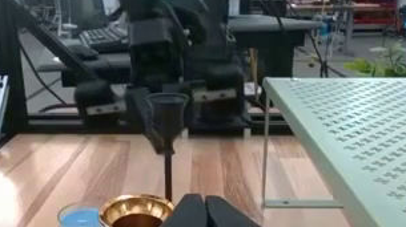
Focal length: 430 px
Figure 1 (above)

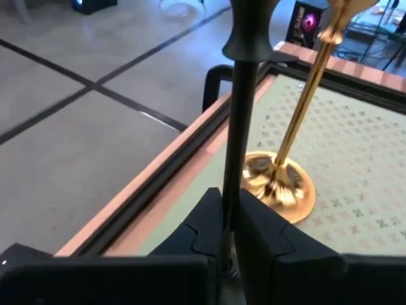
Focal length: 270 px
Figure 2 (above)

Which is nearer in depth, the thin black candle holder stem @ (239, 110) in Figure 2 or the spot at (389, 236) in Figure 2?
the thin black candle holder stem @ (239, 110) in Figure 2
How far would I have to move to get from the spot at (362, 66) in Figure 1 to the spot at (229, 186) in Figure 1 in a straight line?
~29.8 cm
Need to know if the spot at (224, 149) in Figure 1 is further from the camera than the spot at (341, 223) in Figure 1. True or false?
true
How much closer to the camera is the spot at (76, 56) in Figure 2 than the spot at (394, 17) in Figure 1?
148.1 cm
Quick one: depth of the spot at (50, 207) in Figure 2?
~145.6 cm
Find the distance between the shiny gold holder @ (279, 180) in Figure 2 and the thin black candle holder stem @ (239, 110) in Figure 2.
~15.0 cm
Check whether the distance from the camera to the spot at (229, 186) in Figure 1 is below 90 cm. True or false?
true
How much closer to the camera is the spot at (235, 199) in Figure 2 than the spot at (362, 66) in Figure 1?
59.7 cm
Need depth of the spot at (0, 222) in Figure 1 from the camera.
~45.6 cm
